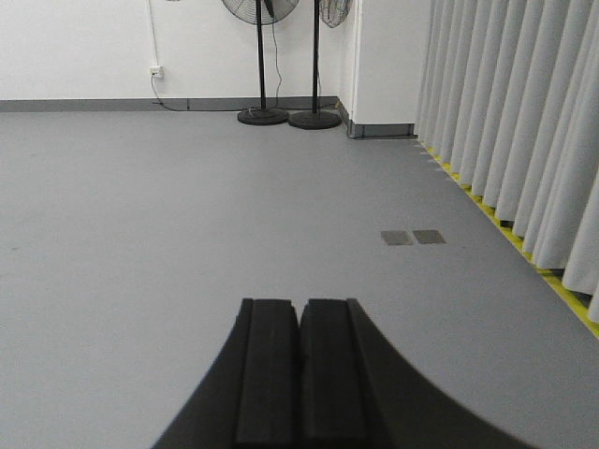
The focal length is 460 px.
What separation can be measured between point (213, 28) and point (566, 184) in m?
2.843

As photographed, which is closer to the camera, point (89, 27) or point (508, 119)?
point (508, 119)

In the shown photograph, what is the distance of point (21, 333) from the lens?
58.04 inches

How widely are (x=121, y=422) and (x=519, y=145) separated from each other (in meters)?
1.686

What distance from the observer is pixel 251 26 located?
3559mm

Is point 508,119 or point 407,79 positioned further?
point 407,79

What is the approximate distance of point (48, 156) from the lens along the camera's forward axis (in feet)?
9.510

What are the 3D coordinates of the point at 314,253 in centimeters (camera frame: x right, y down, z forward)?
(6.2, 18.2, 187.9)

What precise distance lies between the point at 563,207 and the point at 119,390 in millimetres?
1505

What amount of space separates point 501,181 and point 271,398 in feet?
7.084

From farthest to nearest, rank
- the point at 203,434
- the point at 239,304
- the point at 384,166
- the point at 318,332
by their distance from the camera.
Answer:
the point at 384,166 > the point at 239,304 > the point at 318,332 > the point at 203,434

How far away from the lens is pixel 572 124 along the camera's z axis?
1.506 meters

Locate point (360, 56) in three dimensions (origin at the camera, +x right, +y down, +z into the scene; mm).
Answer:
(392, -965, 2938)

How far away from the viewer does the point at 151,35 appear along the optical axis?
11.719ft

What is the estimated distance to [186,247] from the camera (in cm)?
192.7

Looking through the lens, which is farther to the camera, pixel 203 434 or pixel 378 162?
pixel 378 162

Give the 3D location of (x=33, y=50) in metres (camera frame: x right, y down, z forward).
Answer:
(-2.039, -1.219, 3.597)

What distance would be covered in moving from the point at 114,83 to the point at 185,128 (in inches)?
32.82

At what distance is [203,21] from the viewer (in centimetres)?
353.4

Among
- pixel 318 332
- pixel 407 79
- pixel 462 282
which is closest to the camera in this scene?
pixel 318 332

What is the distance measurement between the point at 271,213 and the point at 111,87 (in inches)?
90.24

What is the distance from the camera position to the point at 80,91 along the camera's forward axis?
3.745 meters

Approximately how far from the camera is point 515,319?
1525 mm
